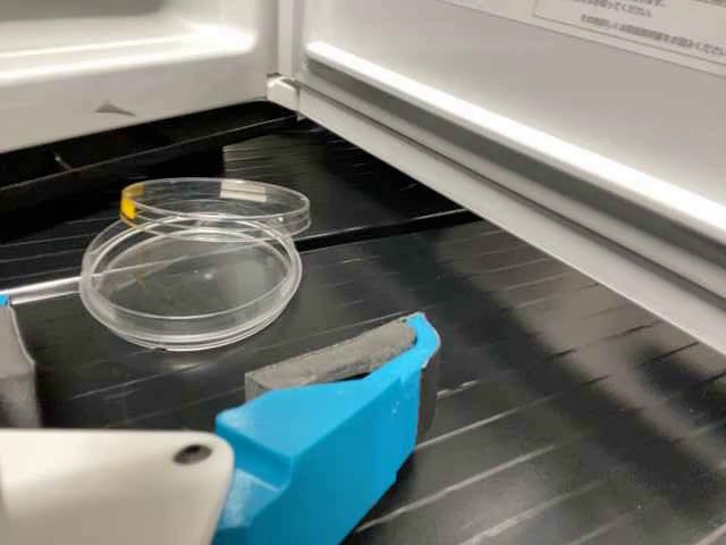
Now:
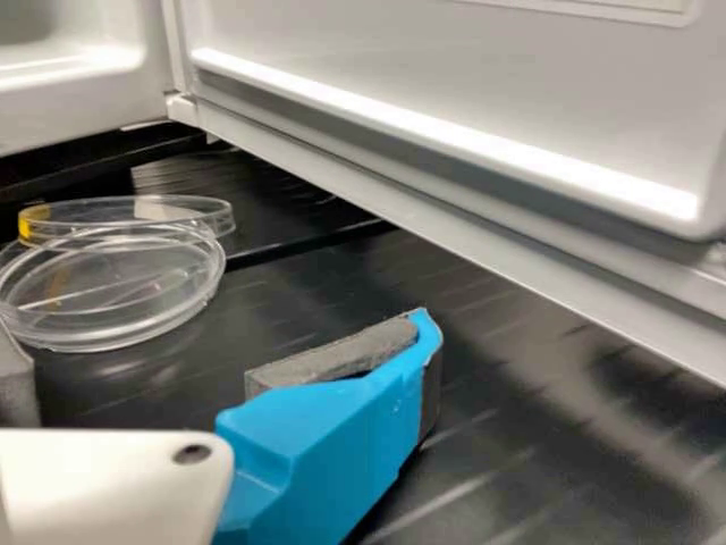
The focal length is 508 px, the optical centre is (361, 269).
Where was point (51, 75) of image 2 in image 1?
[178, 50]
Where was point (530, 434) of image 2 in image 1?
[588, 413]
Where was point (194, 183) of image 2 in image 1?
[282, 160]
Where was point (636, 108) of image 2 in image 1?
out of view
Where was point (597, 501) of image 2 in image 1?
[644, 471]
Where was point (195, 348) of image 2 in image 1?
[299, 306]
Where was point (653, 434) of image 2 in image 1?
[694, 425]
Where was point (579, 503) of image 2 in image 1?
[629, 471]
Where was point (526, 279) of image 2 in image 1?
[603, 282]
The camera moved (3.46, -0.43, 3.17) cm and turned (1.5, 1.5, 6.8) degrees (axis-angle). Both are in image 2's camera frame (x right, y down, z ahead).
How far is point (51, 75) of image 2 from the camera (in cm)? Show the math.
In image 1: (178, 50)
Lens distortion: small
Without the rotation = (178, 50) rotated by (-1.5, -1.5, -6.8) degrees = (141, 87)
Disparity in x = 141 − 51 = 90 px
Pixels from centre = 141 − 361 = -220 px
Depth = (focal length × move right − pixels from centre × move ahead) ÷ disparity = (508 × 3.46 − (-220) × 3.17) ÷ 90 = (1757.68 − (-697.4)) ÷ 90 = 2455.08 ÷ 90 = 27.3 cm
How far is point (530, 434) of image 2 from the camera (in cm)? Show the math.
In image 1: (588, 413)
Lens distortion: small
Without the rotation = (588, 413) rotated by (-1.5, -1.5, -6.8) degrees = (590, 399)
Disparity in x = 590 − 530 = 60 px
Pixels from centre = 590 − 361 = 229 px
Depth = (focal length × move right − pixels from centre × move ahead) ÷ disparity = (508 × 3.46 − 229 × 3.17) ÷ 60 = (1757.68 − 725.93) ÷ 60 = 1031.75 ÷ 60 = 17.2 cm
